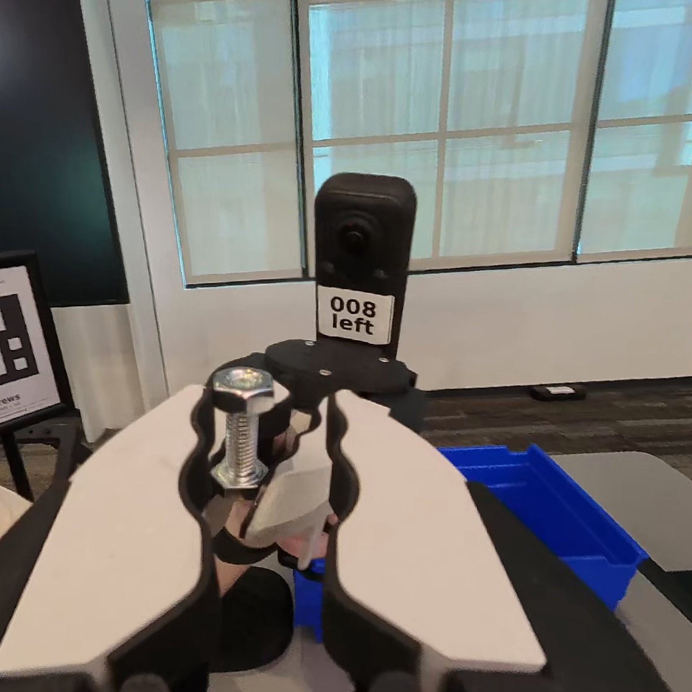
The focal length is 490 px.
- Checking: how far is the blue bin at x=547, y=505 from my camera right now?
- around 0.57 meters
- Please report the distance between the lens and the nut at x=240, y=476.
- around 0.14 meters
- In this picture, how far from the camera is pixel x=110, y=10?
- around 2.51 meters
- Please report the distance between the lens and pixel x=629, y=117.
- around 3.02 meters
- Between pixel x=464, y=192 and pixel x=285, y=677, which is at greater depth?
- pixel x=464, y=192
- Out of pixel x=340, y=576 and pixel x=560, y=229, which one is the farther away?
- pixel x=560, y=229
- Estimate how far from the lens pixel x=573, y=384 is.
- around 3.27 meters
